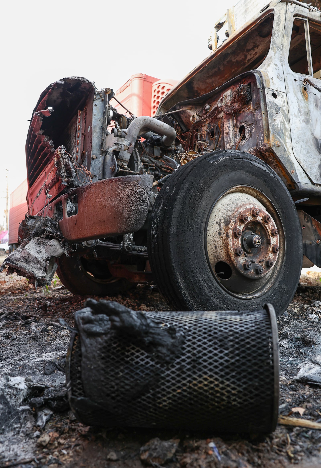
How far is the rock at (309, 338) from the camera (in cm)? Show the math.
Endpoints: (301, 337), (317, 337)
Physical size ≈ 9.4 cm
Size in pixels = 317 − 301 = 16 px
Focal length ≈ 320 px
Distance = focal length × physical size ÷ size in pixels = 320 × 9.4 ÷ 16 = 188.0 cm
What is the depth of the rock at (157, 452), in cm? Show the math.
Endpoints: (139, 452), (175, 452)
Physical size ≈ 10.1 cm
Size in pixels = 175 − 139 = 36 px
Distance = focal length × physical size ÷ size in pixels = 320 × 10.1 ÷ 36 = 89.8 cm
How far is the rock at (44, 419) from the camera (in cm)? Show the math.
Endpoints: (48, 408), (36, 425)
Physical size ≈ 7.3 cm
Size in pixels = √((48 − 36)² + (425 − 408)²) = 21 px
Distance = focal length × physical size ÷ size in pixels = 320 × 7.3 ÷ 21 = 111.2 cm
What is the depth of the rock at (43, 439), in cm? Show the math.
Endpoints: (48, 434), (39, 444)
Physical size ≈ 4.4 cm
Size in pixels = √((48 − 39)² + (444 − 434)²) = 13 px
Distance = focal length × physical size ÷ size in pixels = 320 × 4.4 ÷ 13 = 108.3 cm
